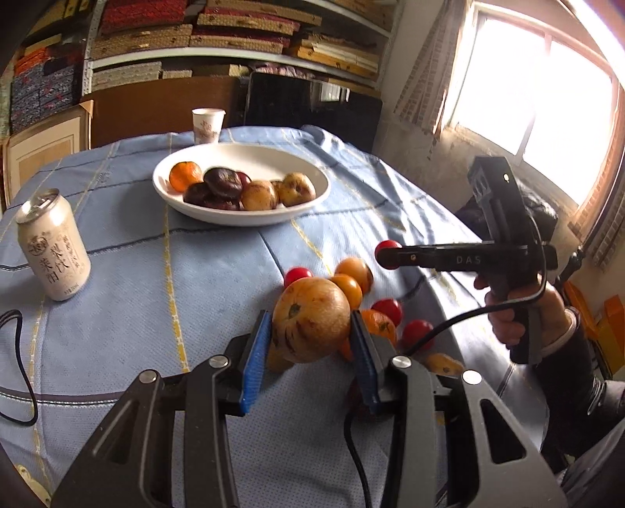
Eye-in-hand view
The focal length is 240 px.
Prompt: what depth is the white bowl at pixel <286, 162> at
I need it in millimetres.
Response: Around 405 mm.

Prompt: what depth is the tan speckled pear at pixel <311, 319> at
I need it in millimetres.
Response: Around 109 mm.

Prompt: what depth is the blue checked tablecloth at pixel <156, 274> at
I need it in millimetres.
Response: Around 191 mm.

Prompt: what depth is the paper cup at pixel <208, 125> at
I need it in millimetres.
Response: Around 412 mm.

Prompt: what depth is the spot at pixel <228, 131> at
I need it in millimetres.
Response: Around 541 mm.

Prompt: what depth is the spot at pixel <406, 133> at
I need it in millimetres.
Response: Around 1419 mm.

